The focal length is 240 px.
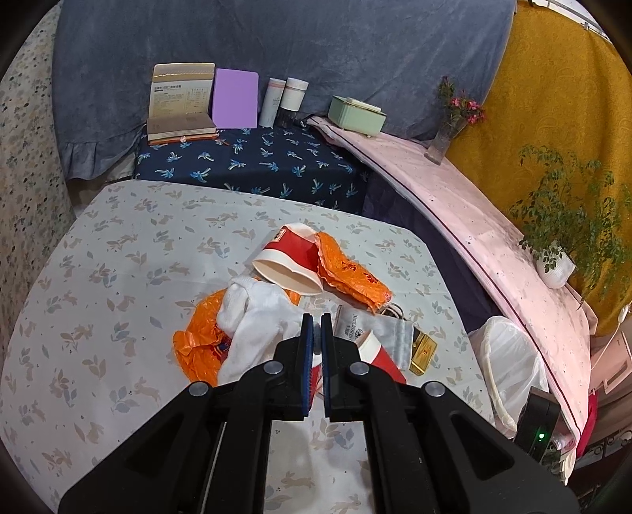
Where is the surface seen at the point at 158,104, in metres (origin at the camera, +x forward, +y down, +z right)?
(0.514, -0.463, -0.482)

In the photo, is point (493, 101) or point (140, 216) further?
point (493, 101)

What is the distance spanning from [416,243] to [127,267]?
506 millimetres

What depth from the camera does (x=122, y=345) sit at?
0.176 metres

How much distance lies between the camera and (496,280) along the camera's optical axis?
1.410ft

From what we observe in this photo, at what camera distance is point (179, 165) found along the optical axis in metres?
0.464

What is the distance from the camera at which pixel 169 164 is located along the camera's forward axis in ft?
1.501

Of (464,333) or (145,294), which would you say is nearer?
(145,294)

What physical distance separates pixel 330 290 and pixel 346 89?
877 mm

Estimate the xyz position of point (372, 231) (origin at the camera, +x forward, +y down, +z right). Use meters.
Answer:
(0.445, -0.047, 0.103)

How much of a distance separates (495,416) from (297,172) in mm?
683

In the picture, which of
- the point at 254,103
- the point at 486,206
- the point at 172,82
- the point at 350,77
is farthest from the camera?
the point at 486,206

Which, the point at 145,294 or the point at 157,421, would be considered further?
the point at 145,294

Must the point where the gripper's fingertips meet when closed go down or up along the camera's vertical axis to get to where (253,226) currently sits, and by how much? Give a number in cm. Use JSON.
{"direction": "up", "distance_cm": 8.1}

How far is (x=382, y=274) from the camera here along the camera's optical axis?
36.8cm

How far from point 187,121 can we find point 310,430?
774 mm

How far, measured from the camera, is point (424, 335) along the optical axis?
0.291 m

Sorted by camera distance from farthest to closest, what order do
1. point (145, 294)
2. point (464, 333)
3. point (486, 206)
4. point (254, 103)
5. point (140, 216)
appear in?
point (486, 206) → point (254, 103) → point (464, 333) → point (140, 216) → point (145, 294)

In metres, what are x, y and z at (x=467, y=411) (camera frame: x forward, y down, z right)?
(0.049, 0.045, 0.043)

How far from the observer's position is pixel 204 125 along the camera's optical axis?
0.577m

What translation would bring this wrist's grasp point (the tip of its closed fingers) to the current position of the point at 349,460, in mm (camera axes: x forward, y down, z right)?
(42, 161, 32)

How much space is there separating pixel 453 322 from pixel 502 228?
24.33 inches

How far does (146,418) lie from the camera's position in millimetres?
141

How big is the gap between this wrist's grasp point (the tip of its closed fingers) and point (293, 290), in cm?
16.4

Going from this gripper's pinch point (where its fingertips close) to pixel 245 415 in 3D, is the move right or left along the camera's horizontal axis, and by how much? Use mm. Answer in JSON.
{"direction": "left", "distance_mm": 19}

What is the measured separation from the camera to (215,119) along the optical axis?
0.647 m

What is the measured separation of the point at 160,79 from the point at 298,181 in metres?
0.548
